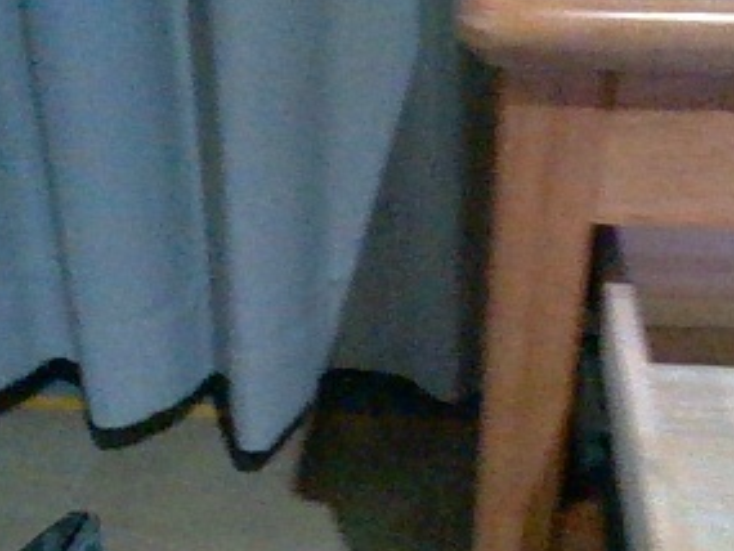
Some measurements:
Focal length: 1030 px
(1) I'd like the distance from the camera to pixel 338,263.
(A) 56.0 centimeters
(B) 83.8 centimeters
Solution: B
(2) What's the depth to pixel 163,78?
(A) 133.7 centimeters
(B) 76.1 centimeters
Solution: B
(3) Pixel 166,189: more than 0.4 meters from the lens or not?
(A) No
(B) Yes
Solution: B
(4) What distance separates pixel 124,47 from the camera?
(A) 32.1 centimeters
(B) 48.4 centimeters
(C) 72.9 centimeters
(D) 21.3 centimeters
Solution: C
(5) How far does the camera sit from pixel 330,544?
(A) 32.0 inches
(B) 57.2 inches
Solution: A
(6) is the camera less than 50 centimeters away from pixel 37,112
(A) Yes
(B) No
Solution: B
